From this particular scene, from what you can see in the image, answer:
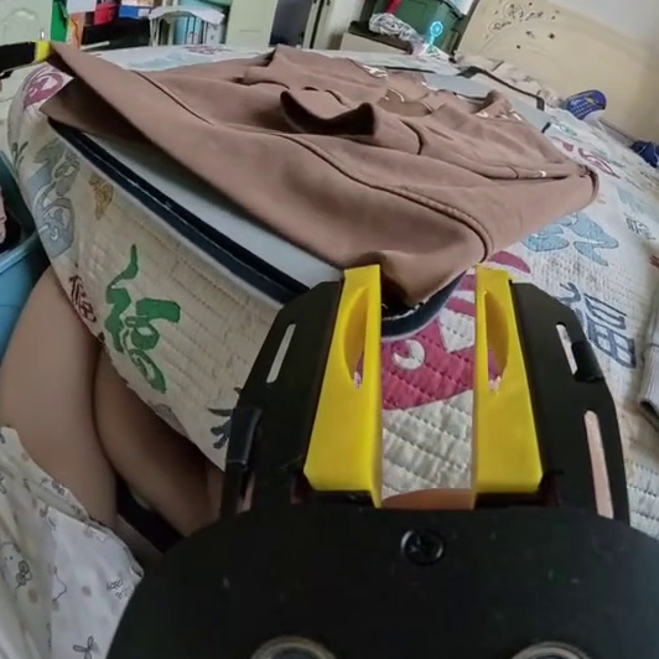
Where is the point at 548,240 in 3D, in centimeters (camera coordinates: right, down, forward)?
(34.3, -13.7, 46.6)

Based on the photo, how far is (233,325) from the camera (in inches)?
13.04

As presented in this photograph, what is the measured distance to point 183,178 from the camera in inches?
14.82

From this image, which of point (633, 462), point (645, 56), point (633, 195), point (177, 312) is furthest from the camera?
point (645, 56)

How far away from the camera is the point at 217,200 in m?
0.36

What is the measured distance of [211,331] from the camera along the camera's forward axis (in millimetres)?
342

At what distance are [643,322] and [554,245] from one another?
18.7 cm

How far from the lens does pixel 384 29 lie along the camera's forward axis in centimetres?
244.0

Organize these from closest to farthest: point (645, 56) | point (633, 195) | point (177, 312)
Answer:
point (177, 312)
point (633, 195)
point (645, 56)

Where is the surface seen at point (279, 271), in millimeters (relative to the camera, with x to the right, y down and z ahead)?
(-45, -49, 307)

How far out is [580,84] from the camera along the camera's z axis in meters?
2.14

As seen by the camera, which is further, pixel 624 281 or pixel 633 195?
pixel 633 195

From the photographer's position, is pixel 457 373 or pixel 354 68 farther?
pixel 354 68

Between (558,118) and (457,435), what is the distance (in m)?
2.44

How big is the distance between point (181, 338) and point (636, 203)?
1.19m

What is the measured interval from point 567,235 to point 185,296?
1.911 ft

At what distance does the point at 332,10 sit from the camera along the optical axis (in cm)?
267.4

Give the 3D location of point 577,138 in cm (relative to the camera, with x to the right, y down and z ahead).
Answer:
(128.7, -102.1, 134.7)

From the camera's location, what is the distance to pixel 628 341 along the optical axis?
1.049 feet

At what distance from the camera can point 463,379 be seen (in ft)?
0.97

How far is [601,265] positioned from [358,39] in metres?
3.32

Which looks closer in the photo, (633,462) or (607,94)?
(633,462)

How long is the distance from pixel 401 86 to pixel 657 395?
1071mm
